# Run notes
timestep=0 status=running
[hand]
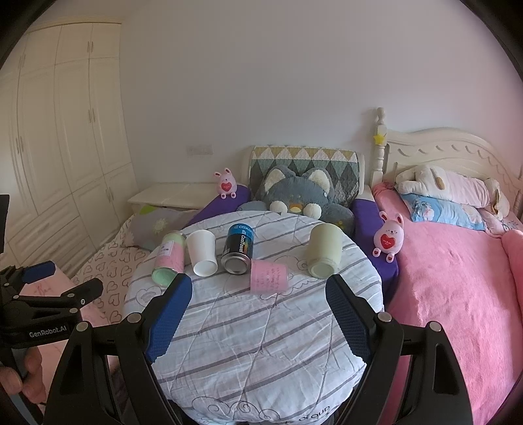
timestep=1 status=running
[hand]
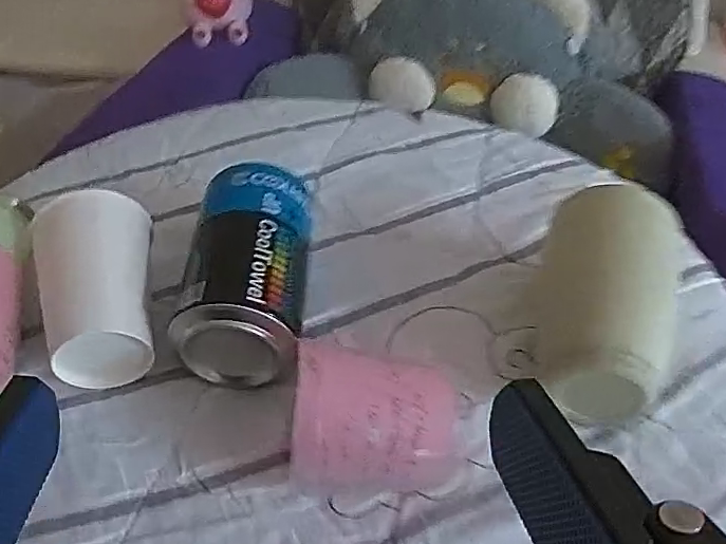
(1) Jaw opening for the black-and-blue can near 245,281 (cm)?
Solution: 5.8cm
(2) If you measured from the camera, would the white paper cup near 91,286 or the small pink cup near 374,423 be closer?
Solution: The small pink cup
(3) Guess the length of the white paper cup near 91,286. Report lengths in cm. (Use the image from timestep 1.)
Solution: 10.4cm
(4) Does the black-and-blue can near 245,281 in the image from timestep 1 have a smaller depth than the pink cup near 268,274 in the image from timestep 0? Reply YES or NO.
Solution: YES
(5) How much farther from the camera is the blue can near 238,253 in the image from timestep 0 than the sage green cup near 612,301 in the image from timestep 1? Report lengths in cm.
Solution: 12.9cm
